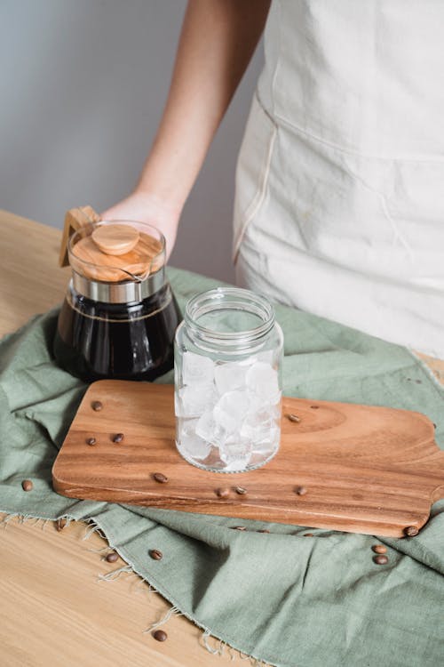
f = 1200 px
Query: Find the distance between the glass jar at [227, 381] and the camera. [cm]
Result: Roughly 100 cm.
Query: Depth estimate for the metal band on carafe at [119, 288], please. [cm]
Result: The metal band on carafe at [119, 288] sits about 106 cm away.
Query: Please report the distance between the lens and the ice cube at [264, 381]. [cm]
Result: Roughly 102 cm from the viewpoint.
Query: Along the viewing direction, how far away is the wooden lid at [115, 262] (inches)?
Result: Looks like 42 in.
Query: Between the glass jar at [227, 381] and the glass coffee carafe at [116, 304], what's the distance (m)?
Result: approx 0.14 m
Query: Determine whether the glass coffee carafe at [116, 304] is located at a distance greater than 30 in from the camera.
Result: Yes
